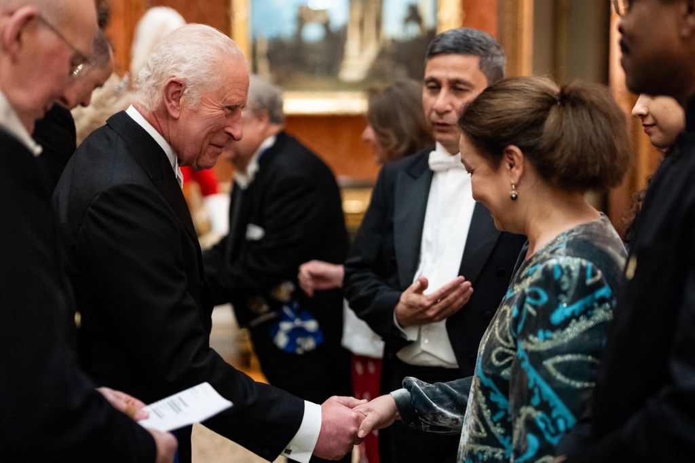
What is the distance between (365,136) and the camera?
4441 millimetres

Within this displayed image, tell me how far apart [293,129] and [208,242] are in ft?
7.43

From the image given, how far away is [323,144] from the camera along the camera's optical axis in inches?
332

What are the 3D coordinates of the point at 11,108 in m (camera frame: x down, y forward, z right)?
(-0.23, 1.59, -0.64)

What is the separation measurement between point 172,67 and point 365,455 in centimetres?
221

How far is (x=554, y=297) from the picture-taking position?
68.1 inches

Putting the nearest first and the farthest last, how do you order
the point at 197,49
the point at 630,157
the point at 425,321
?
the point at 630,157 < the point at 197,49 < the point at 425,321

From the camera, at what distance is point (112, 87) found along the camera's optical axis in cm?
390

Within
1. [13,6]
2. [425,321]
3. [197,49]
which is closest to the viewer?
[13,6]

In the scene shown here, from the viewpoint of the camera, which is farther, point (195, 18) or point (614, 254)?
point (195, 18)

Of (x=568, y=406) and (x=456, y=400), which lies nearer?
(x=568, y=406)

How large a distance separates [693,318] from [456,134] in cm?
188

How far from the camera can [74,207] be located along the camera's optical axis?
7.20 feet

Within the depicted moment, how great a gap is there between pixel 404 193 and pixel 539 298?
1513mm

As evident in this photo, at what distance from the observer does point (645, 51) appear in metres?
1.52

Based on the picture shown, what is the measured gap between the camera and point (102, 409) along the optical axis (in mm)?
1654

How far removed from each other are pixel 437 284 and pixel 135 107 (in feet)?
3.98

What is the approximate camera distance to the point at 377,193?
11.1 ft

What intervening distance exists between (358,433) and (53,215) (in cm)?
117

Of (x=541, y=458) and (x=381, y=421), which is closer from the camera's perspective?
(x=541, y=458)

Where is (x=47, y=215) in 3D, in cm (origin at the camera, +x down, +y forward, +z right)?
(-3, 162, -58)

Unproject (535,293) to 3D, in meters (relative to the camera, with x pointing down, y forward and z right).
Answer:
(0.13, 1.76, 0.40)

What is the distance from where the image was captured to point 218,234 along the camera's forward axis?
19.6 feet
